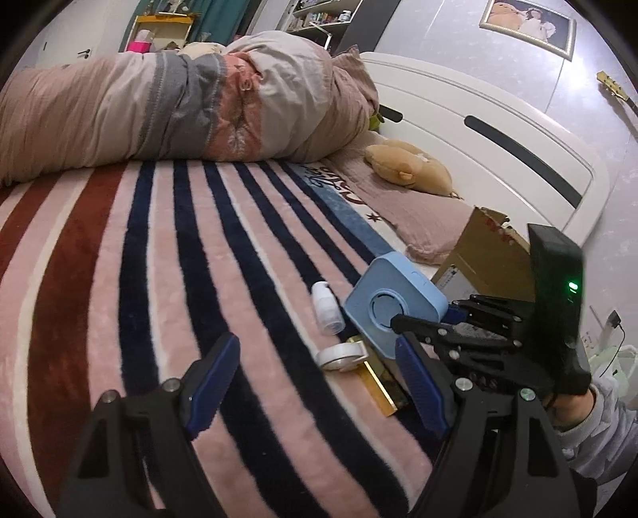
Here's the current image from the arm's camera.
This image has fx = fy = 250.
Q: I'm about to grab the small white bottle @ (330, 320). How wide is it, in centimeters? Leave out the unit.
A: 2.6
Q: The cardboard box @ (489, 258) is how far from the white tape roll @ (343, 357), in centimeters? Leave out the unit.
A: 20.0
